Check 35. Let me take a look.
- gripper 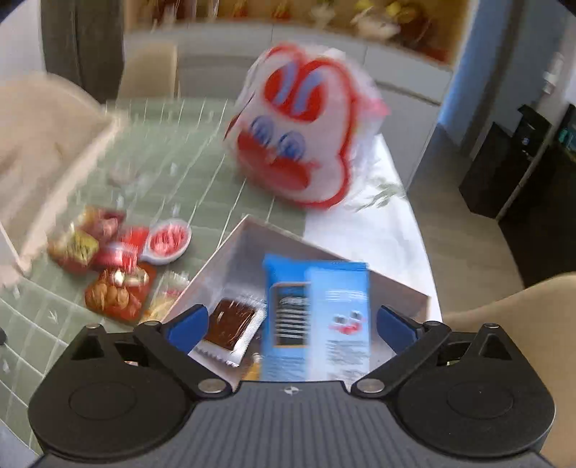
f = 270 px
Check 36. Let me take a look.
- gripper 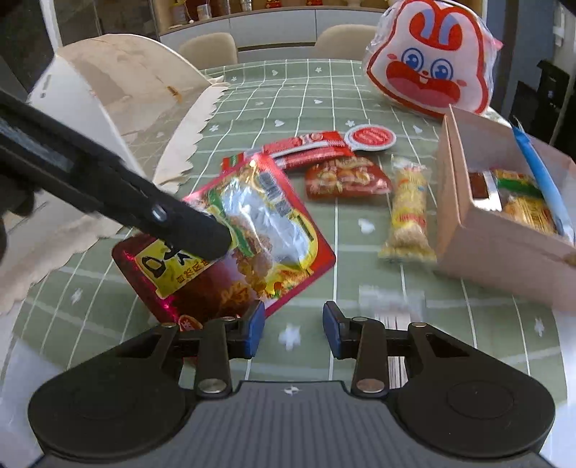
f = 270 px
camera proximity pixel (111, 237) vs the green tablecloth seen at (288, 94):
pixel (111, 237)
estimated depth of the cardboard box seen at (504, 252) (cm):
14.1
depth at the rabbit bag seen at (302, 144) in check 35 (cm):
30.3
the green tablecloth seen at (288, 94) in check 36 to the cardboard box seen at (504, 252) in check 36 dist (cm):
43.7
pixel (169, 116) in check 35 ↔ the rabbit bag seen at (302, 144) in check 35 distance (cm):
39.2
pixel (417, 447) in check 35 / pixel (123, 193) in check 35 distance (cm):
44.1
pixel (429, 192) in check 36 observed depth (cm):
24.2
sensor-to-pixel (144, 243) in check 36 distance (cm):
13.4
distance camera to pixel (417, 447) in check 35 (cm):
3.5
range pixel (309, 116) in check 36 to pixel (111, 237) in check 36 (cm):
30.9
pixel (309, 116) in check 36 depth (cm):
36.6
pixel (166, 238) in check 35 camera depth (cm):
29.1
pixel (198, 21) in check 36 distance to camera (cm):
97.8
